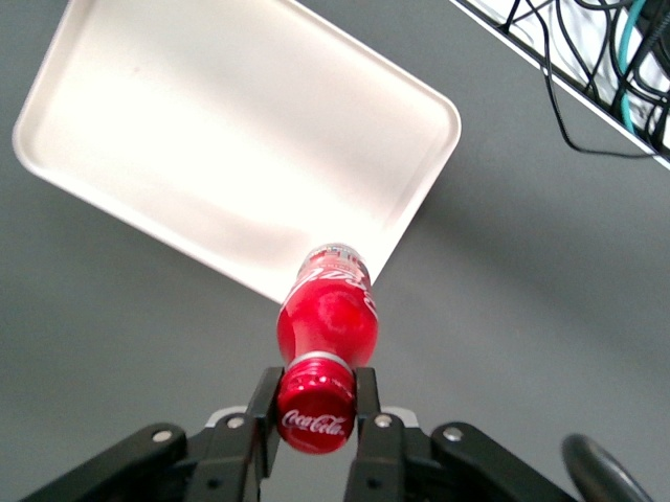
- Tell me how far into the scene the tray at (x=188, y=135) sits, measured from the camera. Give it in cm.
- Approx. 38.7 cm
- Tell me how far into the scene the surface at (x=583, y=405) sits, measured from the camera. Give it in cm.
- Approx. 47.2 cm
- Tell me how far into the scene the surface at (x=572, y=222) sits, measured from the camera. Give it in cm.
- Approx. 43.0 cm
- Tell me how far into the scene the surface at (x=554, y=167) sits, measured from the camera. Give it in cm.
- Approx. 41.8 cm
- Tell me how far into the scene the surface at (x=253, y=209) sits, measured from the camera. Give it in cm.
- Approx. 40.4 cm
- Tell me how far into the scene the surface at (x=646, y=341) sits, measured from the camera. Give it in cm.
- Approx. 46.2 cm
